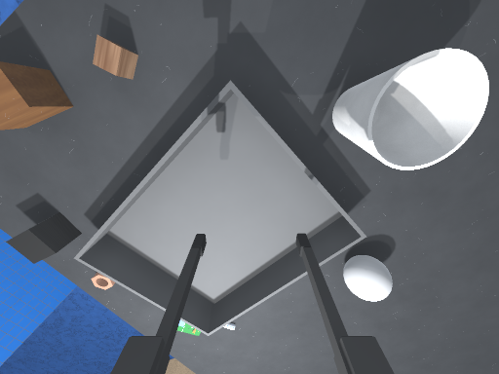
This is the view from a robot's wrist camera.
In image space, the end effector points at the ball after moving down.
The lateral shift required before the jaws line up with the ball is 17.1 centimeters to the right.
The Euclidean distance from the gripper fingertips to the block at x=28, y=95 is 26.3 centimeters.
I need to move sideways to line up with the cube at x=45, y=238, and the move is 28.8 centimeters to the left.
